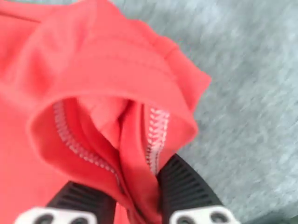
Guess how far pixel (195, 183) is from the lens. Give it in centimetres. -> The camera is separated from pixel (195, 183) by 9.3 centimetres.
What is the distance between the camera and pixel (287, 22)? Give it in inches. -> Measured from the camera, pixel (287, 22) is 5.5 inches away.
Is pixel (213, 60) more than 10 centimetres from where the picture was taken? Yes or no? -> Yes.
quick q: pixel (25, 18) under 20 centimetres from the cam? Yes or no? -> Yes.
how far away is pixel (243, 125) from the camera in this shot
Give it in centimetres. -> The estimated depth of pixel (243, 125) from the camera is 15.1 centimetres.
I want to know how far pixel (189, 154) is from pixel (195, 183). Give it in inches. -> Between pixel (189, 154) and pixel (195, 183), the distance is 2.2 inches.
